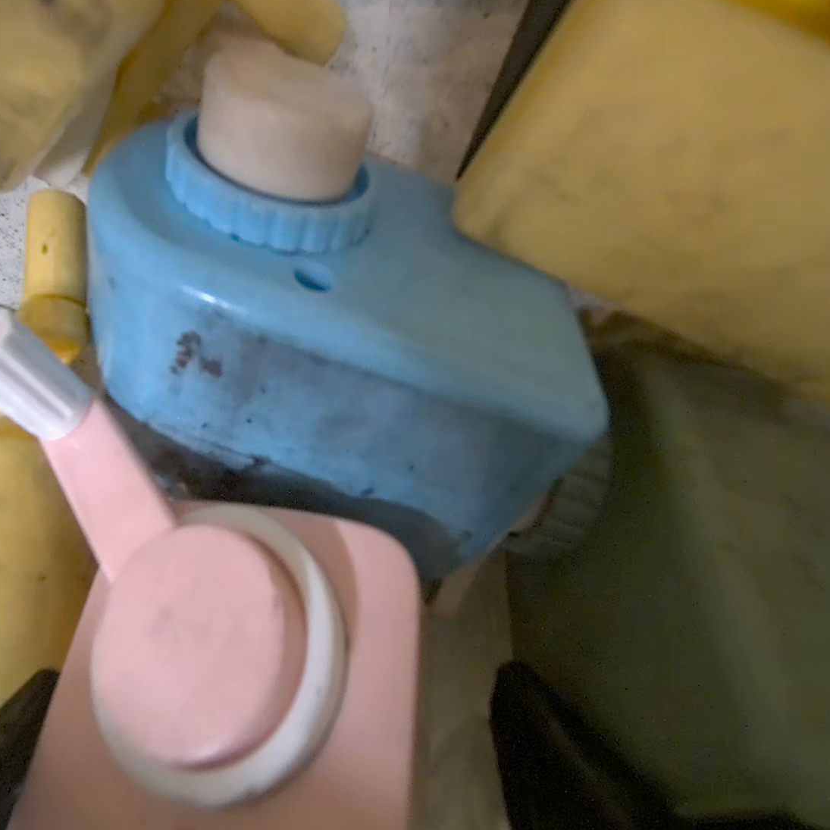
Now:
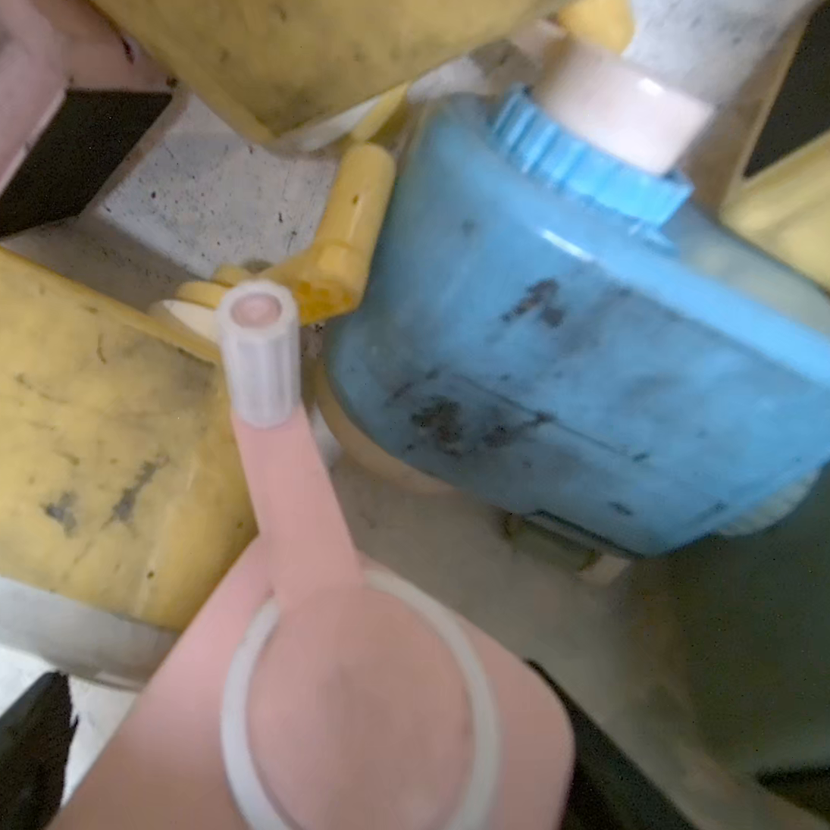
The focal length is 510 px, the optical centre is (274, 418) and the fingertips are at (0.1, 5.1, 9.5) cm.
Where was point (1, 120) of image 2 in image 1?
out of view
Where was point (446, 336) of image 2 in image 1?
[138, 389]
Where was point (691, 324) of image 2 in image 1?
[340, 365]
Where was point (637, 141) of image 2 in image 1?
[273, 170]
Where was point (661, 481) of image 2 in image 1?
[400, 513]
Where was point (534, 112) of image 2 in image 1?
[175, 150]
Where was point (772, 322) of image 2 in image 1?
[430, 355]
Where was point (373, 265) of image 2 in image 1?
[86, 307]
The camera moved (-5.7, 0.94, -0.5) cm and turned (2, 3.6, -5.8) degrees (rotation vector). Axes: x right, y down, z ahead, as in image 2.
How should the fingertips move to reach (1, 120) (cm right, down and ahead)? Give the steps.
In image 1: out of view, so can't triangulate
Estimated depth ≈ 9.0 cm
Right of the camera ≈ -4.8 cm
Down from the camera ≈ -4.9 cm
Offset = (right, down, depth) - fingertips = (-4.8, -4.9, 9.0) - (0.1, 5.1, 9.5) = (-4.9, -10.0, -0.5) cm
Between the fingers? no
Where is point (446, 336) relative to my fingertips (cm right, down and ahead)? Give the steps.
In image 1: (138, 389)
Lens distortion: small
Without the rotation = (138, 389) rotated by (-2, -3.6, 5.8) degrees = (106, 391)
Shift in x = 106 - 446 = -340 px
Pixels from centre = 106 - 274 = -168 px
Depth = (focal length · move right - pixels from centre · move ahead) / shift = (510 · (-5.7) - (-168) · (-0.5)) / (-340) = (-2907 - 84) / (-340) = -2991 / (-340) = 8.8 cm
Right of the camera = (x - centre x) · depth / focal length = (446 - 274) · 8.8 / 510 = 3.0 cm
Down from the camera = (y - centre y) · depth / focal length = (336 - 418) · 8.8 / 510 = -1.4 cm
Offset = (right, down, depth) - fingertips = (3.0, -1.4, 8.8) - (0.1, 5.1, 9.5) = (2.9, -6.5, -0.7) cm
Between the fingers? no
